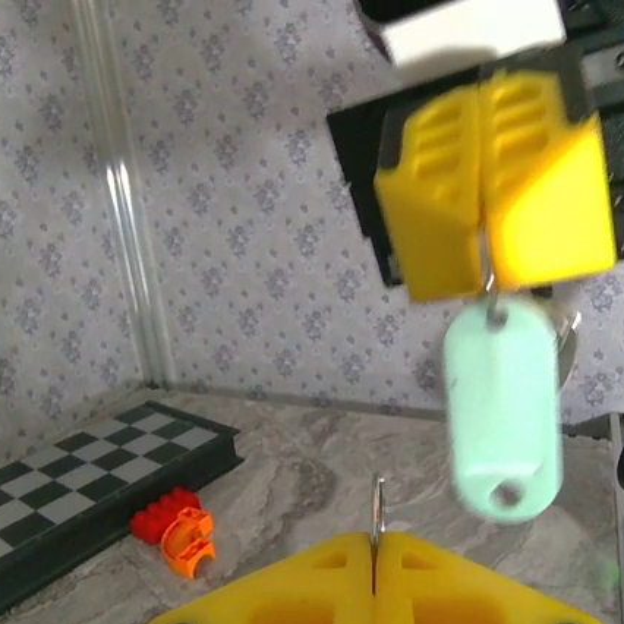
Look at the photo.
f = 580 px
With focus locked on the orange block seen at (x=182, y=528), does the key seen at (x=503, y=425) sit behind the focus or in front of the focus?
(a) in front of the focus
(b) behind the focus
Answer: (a) in front of the focus
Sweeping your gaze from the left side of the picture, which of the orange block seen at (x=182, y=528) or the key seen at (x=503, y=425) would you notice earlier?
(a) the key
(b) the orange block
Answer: (b) the orange block
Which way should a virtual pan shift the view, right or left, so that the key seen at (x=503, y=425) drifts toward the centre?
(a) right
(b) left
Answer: (a) right
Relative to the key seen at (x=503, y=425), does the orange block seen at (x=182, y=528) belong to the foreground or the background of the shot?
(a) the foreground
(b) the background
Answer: (b) the background
